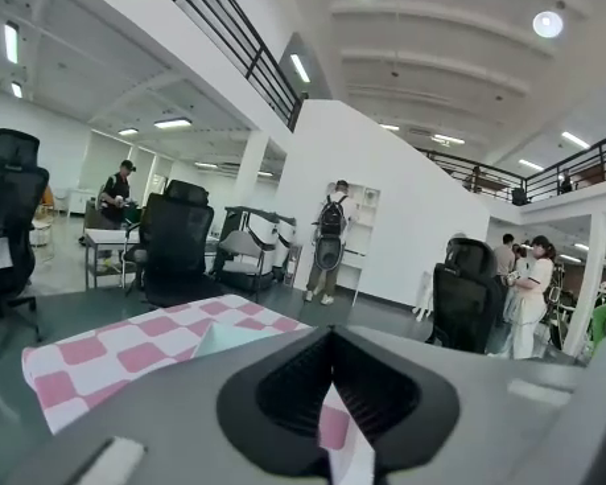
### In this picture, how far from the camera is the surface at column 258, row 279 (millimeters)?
Maybe 2268 millimeters.

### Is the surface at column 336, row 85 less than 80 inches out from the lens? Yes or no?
No

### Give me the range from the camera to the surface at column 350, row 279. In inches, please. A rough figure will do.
Approximately 134 inches.

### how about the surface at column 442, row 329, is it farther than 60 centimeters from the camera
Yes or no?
Yes

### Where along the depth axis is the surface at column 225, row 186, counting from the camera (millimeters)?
That's 6025 millimeters.

